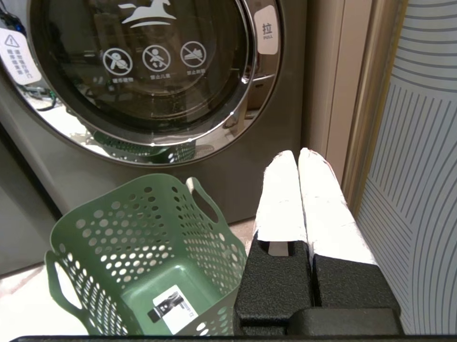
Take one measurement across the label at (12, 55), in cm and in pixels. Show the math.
Real span ≈ 5.0 cm
Edges: (1, 60), (28, 49)
Span in the image = sqrt((28 - 1)^2 + (60 - 49)^2) = 29 px
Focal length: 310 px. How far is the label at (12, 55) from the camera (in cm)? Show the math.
Distance = focal length * real span / span in the image = 310 * 5.0 / 29 = 53.4 cm
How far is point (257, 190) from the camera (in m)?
0.929
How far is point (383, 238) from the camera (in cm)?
49.1
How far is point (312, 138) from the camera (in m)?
0.881
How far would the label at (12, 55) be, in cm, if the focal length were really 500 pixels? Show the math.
Distance = focal length * real span / span in the image = 500 * 5.0 / 29 = 86.2 cm
